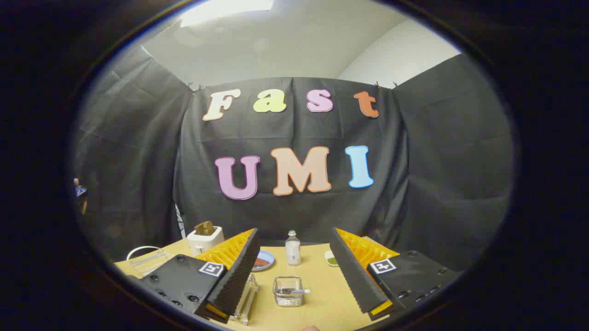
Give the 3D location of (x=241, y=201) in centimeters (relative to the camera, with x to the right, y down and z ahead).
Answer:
(-36.8, 22.3, 92.9)

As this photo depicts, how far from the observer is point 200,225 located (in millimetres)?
553

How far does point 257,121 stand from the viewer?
103.2 cm

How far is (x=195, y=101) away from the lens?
102.9 centimetres

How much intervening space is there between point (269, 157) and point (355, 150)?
1.949 ft

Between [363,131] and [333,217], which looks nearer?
[333,217]

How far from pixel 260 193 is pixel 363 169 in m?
0.710

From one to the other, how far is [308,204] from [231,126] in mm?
854

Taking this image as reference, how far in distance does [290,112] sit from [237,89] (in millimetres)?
582

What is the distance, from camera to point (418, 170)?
2.740ft

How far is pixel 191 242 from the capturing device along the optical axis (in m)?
0.441

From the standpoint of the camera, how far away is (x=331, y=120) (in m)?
1.045

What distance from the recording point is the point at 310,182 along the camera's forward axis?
0.950 m

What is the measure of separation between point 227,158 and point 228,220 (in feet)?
1.623

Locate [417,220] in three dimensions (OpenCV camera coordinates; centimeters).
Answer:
(84.8, 39.6, 75.3)

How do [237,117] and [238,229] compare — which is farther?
[237,117]

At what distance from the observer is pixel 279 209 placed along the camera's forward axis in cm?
92.1

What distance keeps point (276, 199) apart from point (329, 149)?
517 millimetres

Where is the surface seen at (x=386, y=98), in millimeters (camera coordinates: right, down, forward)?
(838, -788, 1075)

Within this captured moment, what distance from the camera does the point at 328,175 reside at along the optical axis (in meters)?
0.964
